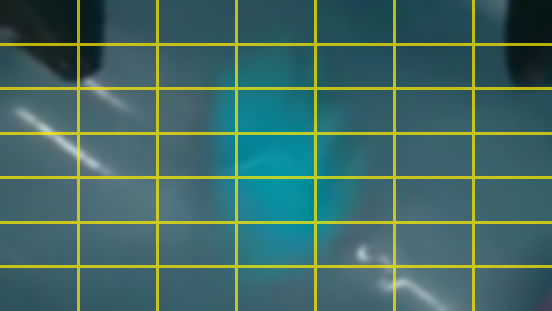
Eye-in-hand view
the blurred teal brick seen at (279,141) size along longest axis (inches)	2
